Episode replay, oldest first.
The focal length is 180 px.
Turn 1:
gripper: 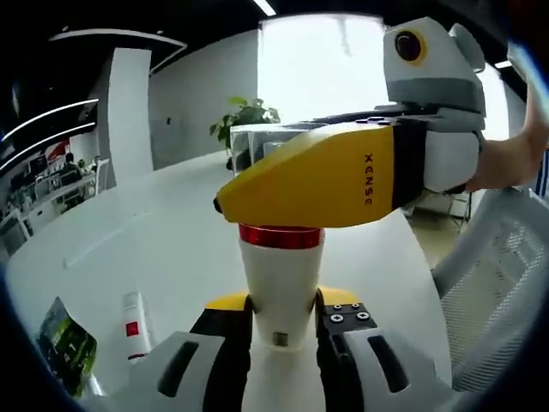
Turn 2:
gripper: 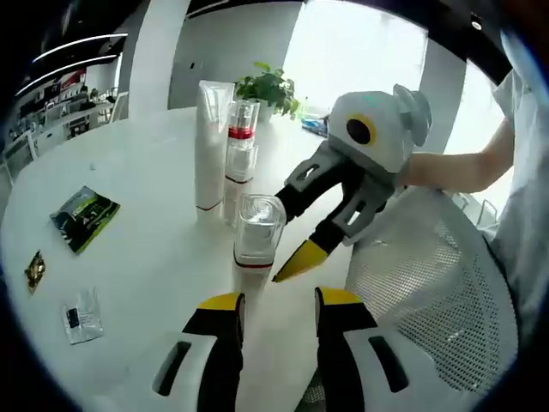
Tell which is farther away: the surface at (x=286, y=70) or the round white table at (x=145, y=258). the surface at (x=286, y=70)
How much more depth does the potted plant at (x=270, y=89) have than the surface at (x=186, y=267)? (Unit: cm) 63.8 cm
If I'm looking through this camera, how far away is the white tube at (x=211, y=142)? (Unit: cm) 17.8 cm
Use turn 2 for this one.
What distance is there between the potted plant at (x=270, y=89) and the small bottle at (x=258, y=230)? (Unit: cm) 95.4 cm
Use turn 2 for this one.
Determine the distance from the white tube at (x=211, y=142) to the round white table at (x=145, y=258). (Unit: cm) 16.2 cm
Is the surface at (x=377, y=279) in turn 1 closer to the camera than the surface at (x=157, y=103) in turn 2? yep
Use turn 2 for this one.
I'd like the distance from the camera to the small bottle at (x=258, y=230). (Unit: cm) 10.9 cm
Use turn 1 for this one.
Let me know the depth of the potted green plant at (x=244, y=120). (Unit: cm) 77.6 cm
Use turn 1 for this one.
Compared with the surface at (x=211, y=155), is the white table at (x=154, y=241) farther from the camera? nope
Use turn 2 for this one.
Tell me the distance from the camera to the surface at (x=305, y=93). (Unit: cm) 213.4 cm
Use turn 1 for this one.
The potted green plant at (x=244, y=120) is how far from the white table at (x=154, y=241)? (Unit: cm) 69.2 cm
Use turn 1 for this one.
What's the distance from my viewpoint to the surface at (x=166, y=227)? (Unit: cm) 31.2 cm
